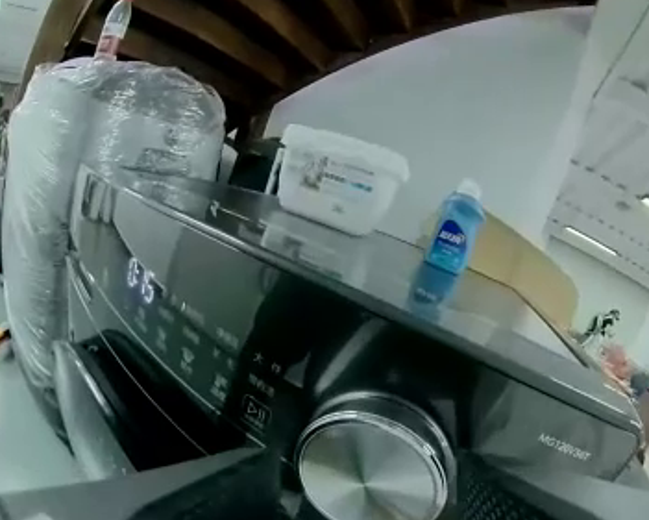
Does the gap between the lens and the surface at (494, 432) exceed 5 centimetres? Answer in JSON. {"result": true}
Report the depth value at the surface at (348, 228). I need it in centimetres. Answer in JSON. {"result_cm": 34.1}
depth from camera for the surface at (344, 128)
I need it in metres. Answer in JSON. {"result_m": 1.669}
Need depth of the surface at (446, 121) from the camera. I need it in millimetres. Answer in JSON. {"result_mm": 1402}
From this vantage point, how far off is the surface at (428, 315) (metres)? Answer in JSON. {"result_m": 0.097}
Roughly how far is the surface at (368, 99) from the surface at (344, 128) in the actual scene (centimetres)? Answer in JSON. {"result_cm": 22.3}
